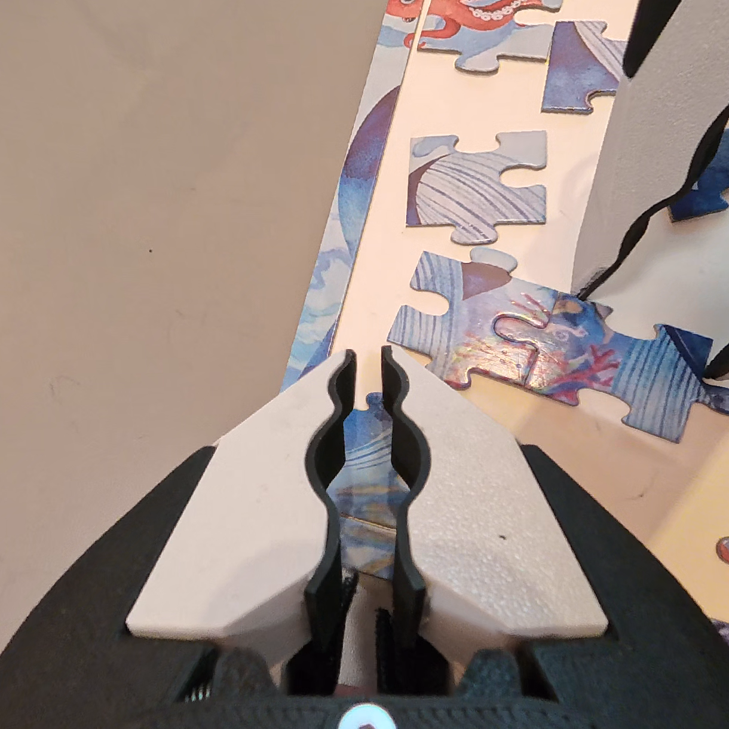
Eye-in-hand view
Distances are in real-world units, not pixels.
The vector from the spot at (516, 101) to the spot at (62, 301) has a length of 7.2 inches.
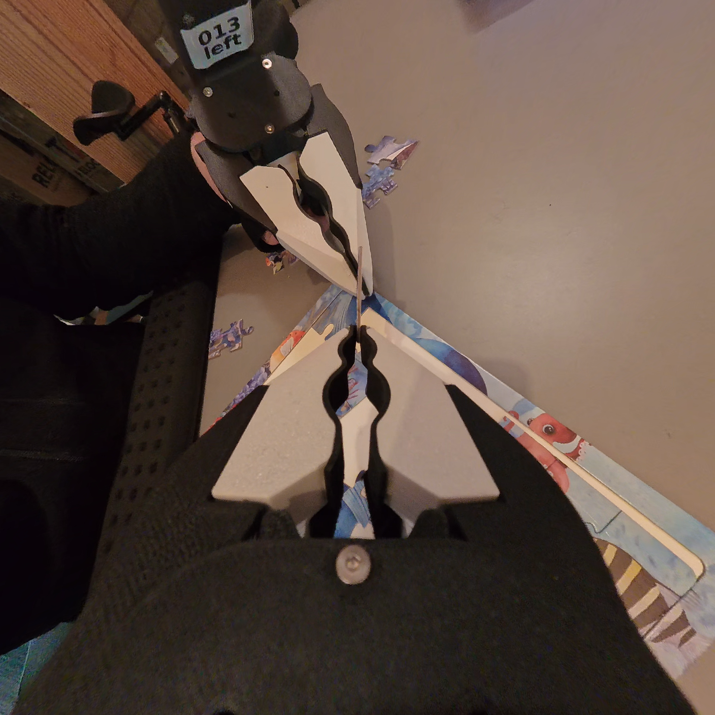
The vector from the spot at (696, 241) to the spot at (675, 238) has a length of 0.4 inches.
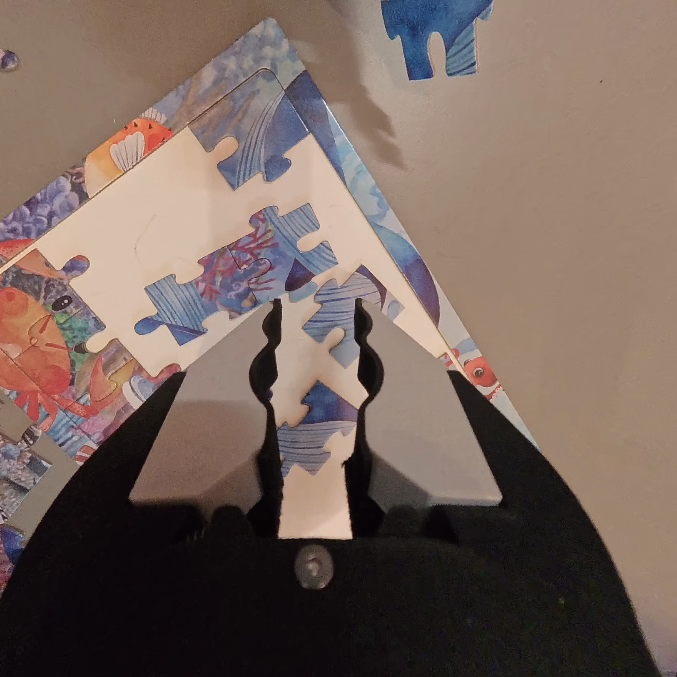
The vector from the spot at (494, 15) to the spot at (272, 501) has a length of 11.0 inches.
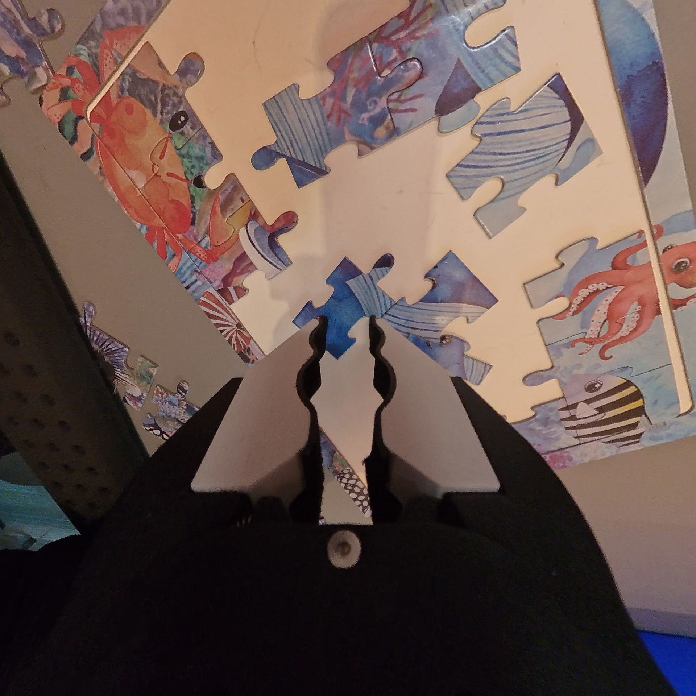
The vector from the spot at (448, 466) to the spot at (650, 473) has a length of 7.4 inches.
